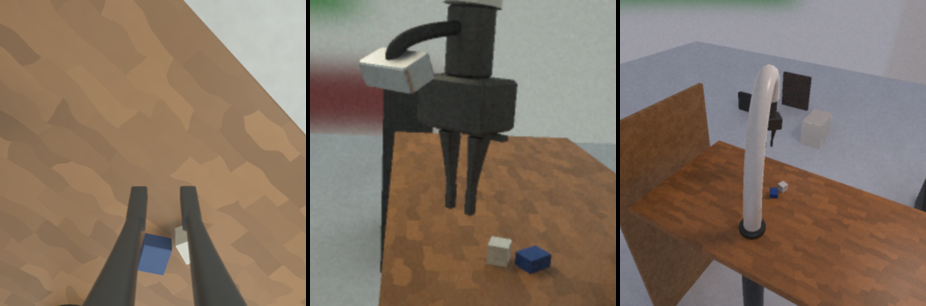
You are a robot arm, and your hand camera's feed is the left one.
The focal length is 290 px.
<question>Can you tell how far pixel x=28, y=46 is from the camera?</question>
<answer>About 0.256 metres.</answer>
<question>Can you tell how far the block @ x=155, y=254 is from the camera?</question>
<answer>About 0.318 metres.</answer>
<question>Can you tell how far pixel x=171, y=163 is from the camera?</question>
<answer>About 0.295 metres.</answer>
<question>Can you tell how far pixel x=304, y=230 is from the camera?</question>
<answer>About 0.321 metres.</answer>
